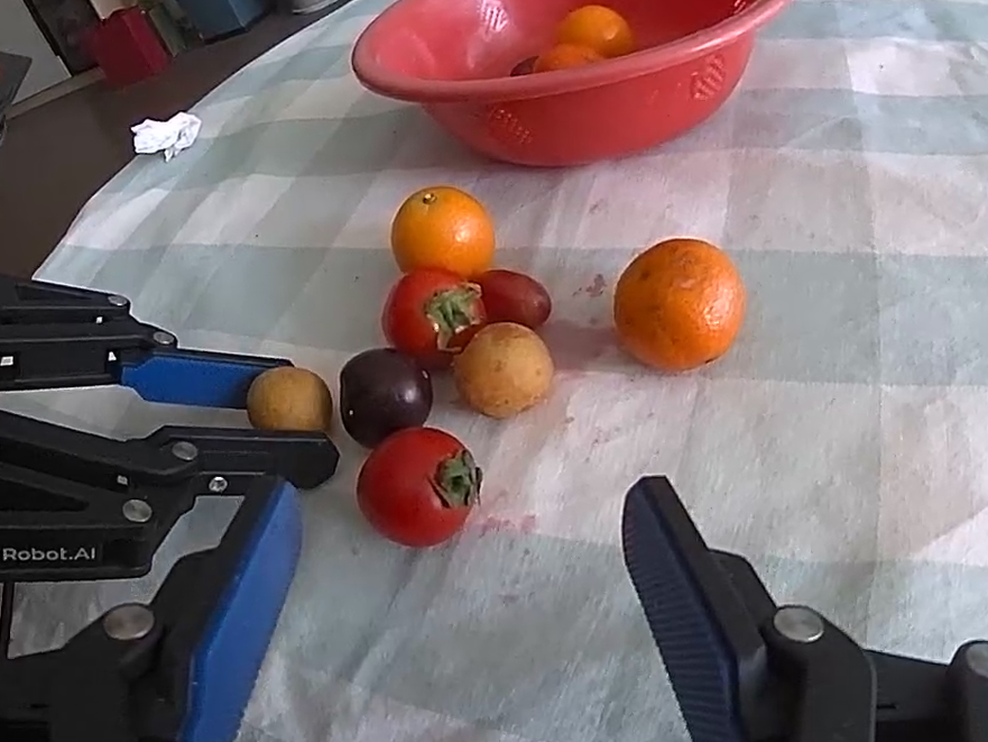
Input: Does the white tissue lie within pixel columns 0 to width / 2? Format: JSON
Output: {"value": "yes"}
Input: If this photo were rotated 360 degrees, which side would the white tissue be on, left or right? Format: JSON
Output: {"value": "left"}
Input: Suppose a person claims the white tissue is closer to the lens than the dark purple fruit @ (388, 394). Is that person wrong or right? Format: JSON
Output: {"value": "wrong"}
Input: In a NumPy image array indexed as img[row, col] with row 0 at the top, is the row index of the red tomato @ (419, 479) larger than that of the white tissue? Format: JSON
Output: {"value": "yes"}
